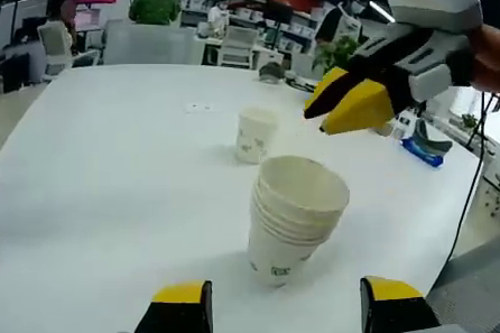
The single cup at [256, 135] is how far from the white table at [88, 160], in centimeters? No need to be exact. 29 centimeters
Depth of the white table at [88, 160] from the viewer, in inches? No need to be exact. 11 inches
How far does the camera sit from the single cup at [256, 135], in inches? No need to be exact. 15 inches
